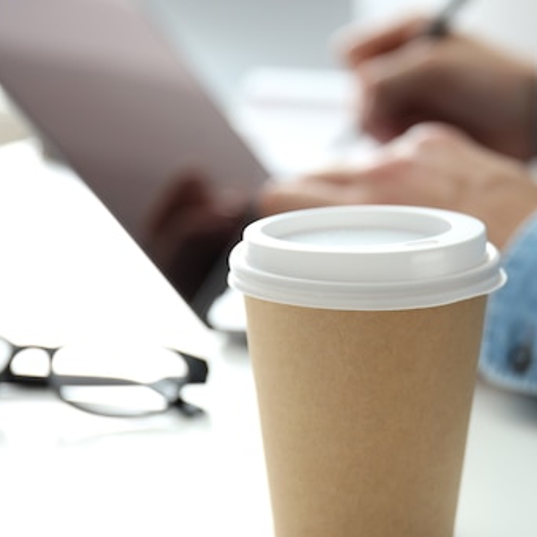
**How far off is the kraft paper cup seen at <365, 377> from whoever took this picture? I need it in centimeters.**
56.9 centimeters

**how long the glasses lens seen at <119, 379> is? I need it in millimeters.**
50 millimeters

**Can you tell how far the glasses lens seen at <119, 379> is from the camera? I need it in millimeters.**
707 millimeters

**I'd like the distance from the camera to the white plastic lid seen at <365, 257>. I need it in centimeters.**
55.5 centimeters

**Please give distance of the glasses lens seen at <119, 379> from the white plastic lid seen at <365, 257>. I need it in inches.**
7.2 inches

